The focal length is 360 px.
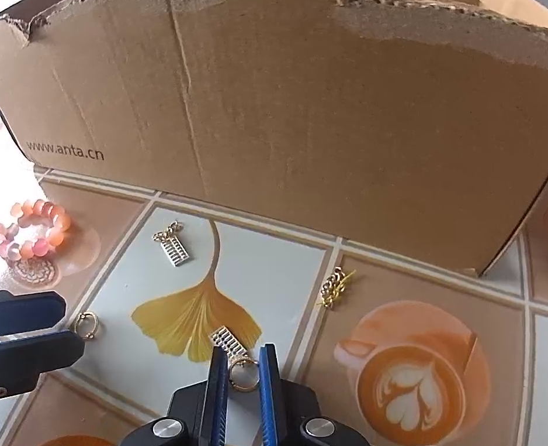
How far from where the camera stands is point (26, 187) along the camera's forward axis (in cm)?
19.9

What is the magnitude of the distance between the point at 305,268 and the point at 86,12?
139mm

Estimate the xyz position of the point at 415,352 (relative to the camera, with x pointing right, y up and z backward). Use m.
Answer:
(0.056, -0.048, -0.125)

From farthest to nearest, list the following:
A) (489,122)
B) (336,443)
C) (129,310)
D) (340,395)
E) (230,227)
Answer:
(230,227) > (129,310) > (340,395) > (489,122) > (336,443)

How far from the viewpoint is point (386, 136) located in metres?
0.12

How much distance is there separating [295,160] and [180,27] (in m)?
0.07

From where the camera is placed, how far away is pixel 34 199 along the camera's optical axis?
0.601 feet

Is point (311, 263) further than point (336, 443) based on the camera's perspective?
Yes

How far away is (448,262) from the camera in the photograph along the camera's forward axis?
0.15 meters

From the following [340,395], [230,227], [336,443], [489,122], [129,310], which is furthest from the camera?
[230,227]

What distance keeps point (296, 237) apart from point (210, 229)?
4.0 cm

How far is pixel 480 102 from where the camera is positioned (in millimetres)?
91

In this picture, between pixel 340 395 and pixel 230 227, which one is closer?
pixel 340 395

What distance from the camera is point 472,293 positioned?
0.14m

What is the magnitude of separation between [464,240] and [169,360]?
0.13m

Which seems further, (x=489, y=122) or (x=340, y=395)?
(x=340, y=395)

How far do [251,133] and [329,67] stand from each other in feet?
0.14

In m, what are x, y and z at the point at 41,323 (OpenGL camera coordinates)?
(-0.096, -0.039, -0.122)

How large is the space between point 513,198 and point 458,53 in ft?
0.19

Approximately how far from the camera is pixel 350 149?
0.12 metres

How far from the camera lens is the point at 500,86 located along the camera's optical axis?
0.277 feet

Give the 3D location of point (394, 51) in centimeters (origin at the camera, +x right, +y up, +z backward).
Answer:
(3.5, 5.0, -9.1)

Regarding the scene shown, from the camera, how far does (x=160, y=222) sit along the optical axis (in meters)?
0.17
